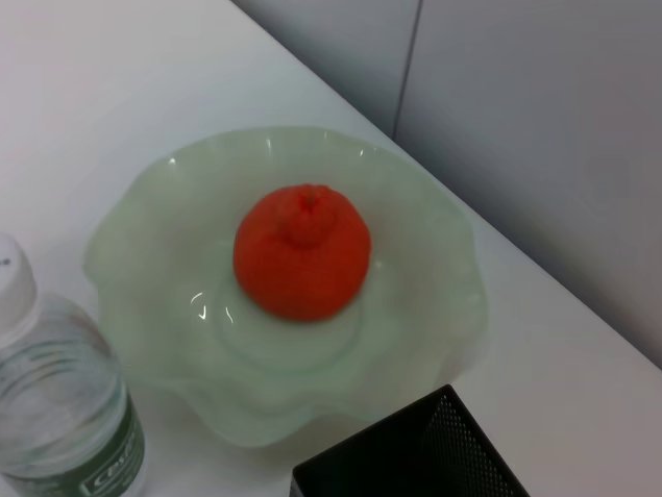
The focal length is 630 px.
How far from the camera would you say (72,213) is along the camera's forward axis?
1.407 feet

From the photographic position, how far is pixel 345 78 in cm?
55.1

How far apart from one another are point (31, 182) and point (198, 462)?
23.6 cm

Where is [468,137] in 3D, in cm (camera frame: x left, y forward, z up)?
(-10.4, 47.6, 8.4)

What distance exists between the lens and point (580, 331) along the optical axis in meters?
0.406

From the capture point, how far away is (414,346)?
1.251ft

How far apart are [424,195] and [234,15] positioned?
287 mm

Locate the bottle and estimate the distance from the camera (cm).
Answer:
(62,415), 23.2 cm

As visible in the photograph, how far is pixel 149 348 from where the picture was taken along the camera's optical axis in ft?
1.203

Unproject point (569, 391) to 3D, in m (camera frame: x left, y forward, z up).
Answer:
(-0.142, 0.377, -0.085)

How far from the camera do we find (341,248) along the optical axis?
361 mm

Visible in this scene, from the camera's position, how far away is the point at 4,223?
418mm

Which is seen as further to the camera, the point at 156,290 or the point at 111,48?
the point at 111,48

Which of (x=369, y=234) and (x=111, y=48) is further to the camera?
(x=111, y=48)

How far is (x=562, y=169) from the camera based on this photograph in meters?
0.426

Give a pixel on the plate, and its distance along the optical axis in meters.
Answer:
(426, 259), 0.420 meters

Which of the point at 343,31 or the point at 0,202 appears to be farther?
the point at 343,31

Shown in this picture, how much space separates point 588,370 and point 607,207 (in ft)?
0.350

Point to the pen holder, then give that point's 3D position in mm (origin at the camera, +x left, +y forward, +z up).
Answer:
[415,462], at (-32, 242, -82)

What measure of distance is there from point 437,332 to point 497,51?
19.0 cm
